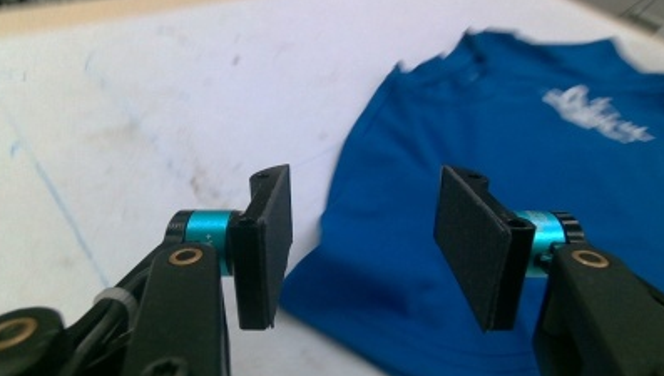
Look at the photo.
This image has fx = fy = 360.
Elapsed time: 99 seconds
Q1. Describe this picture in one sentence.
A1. A robot gripper with two black fingers is held open above a blue shirt lying on a whitish surface.

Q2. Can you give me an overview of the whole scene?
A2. A blue garment with white lettering lies on a pale, slightly marked surface, partly running out of view on the right. In the foreground are two black gripper fingers with bright turquoise parts at their joints. The gripper is open, with nothing held between its fingers.

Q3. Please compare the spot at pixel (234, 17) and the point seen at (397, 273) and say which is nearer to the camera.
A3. The point seen at (397, 273)

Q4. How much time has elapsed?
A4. 99 seconds have elapsed.

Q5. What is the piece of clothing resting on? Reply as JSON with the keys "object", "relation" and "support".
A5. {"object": "blue shirt", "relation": "on", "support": "whitish surface"}

